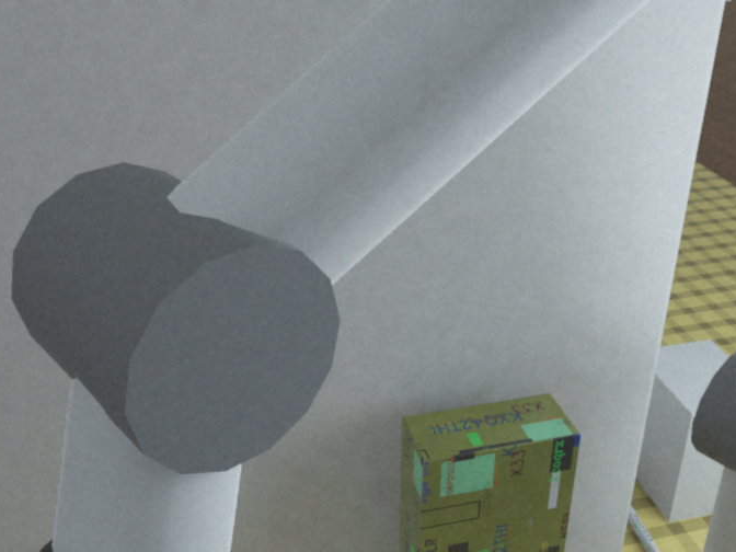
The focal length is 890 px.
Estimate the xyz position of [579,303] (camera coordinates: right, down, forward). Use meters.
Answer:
(0.119, 0.016, 0.502)

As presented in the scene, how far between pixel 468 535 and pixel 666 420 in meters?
0.231

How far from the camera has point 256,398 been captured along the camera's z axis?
23.4cm

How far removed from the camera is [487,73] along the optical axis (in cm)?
23.4

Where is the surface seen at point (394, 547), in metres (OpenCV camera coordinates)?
(0.017, 0.167, 0.551)

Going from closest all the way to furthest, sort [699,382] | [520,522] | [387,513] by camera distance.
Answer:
[520,522] → [387,513] → [699,382]

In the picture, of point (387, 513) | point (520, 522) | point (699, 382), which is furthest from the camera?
point (699, 382)

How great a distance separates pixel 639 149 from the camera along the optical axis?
18.28 inches

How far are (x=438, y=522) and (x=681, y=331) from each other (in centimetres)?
49.8

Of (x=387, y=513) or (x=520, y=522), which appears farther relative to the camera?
(x=387, y=513)

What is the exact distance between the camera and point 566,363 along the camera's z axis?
52.0 centimetres

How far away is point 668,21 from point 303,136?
0.903 ft

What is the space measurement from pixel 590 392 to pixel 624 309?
0.058 metres

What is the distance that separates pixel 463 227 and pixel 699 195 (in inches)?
31.61

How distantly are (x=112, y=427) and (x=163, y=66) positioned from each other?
0.635 feet

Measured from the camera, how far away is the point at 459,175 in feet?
1.444

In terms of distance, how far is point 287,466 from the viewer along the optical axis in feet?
1.623

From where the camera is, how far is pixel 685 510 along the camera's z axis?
65.0 centimetres

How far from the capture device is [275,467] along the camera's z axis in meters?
0.493

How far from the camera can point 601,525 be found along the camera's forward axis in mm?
599

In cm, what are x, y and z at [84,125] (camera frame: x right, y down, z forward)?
(-11.9, -6.3, 37.5)

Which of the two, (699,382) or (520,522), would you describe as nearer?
(520,522)
